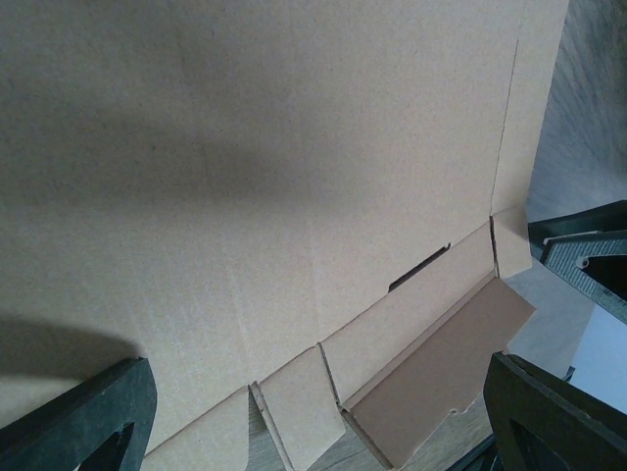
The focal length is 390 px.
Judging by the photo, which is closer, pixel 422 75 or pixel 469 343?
pixel 422 75

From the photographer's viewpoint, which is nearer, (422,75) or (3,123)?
(3,123)

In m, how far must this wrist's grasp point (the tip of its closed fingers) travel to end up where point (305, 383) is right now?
0.051

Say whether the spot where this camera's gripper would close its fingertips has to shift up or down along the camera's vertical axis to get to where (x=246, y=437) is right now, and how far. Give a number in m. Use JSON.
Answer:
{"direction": "down", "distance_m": 0.033}

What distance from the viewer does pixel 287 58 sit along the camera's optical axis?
3.84 inches

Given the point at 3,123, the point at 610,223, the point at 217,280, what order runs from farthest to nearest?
the point at 610,223 → the point at 217,280 → the point at 3,123

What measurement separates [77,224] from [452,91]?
0.453ft

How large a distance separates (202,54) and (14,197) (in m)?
0.047

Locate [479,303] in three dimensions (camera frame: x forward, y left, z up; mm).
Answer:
(219, -93, -37)

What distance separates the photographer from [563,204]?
32.6cm

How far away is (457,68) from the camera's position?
14.9cm

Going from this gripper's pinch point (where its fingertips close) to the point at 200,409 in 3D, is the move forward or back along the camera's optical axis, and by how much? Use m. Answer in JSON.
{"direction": "forward", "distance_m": 0.019}

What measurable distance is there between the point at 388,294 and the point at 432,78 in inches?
3.47

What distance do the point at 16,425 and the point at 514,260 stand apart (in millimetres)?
241

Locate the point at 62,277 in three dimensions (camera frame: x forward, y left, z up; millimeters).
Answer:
(78, 52, -8)

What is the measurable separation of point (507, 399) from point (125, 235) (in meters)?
0.093

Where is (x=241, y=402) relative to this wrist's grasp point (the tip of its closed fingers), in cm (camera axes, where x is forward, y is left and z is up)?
(2.9, 2.5, -1.9)

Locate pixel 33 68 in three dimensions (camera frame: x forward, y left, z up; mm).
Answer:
(65, 49, 29)

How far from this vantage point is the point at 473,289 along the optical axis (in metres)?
0.224

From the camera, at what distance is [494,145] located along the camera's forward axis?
0.192 m

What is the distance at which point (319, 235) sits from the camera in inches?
4.96

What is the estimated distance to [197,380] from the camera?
0.110 m

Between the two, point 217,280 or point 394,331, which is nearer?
point 217,280

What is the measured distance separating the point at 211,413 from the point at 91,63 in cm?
9.8

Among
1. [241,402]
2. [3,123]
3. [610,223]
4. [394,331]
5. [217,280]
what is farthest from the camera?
[610,223]

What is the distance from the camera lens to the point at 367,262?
149mm

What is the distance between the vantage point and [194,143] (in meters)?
0.088
